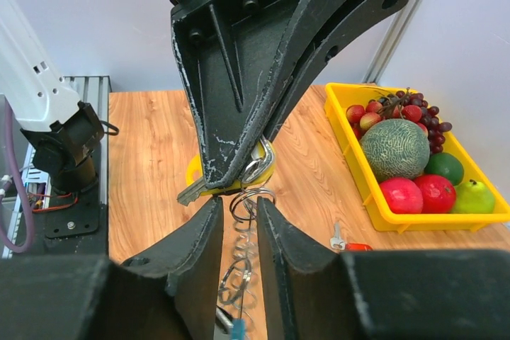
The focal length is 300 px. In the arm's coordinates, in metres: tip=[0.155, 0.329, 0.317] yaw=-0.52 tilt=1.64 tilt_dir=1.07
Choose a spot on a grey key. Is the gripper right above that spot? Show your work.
Grey key: pixel (190, 193)
Going straight down, the gripper lands at: (231, 205)
Error right in the image ~ -0.020 m
Error up in the image ~ 0.000 m
Image right, in the arm's axes = (cos(yaw), sin(yaw)) = (cos(-0.52), sin(-0.52)) = (0.868, -0.497)
Image up, in the arm's axes = (-sin(yaw), cos(yaw)) = (0.497, 0.868)
Move = error right * image right + error up * image up = -0.020 * (0.868, -0.497) + 0.000 * (0.497, 0.868) = (-0.017, 0.010) m
Goal = tip + move = (0.155, 0.329) + (-0.017, 0.010) = (0.138, 0.339) m
Length of the move = sqrt((-0.017)**2 + 0.010**2) = 0.01972 m
Lined up (within 0.02 m)? 0.01972 < 0.02, so yes
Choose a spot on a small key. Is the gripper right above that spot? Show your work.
Small key: pixel (337, 242)
Going straight down, the gripper lands at: (231, 205)
Error right in the image ~ 0.208 m
Error up in the image ~ 0.166 m, after correcting for the viewing angle (in raw pixels, the point is below the landing spot)
Image right, in the arm's axes = (cos(yaw), sin(yaw)) = (cos(-0.52), sin(-0.52)) = (0.868, -0.497)
Image up, in the arm's axes = (-sin(yaw), cos(yaw)) = (0.497, 0.868)
Move = error right * image right + error up * image up = 0.208 * (0.868, -0.497) + 0.166 * (0.497, 0.868) = (0.263, 0.041) m
Goal = tip + move = (0.155, 0.329) + (0.263, 0.041) = (0.418, 0.370) m
Length of the move = sqrt(0.263**2 + 0.041**2) = 0.266 m
Lined up (within 0.02 m)? 0.266 >= 0.02, so no
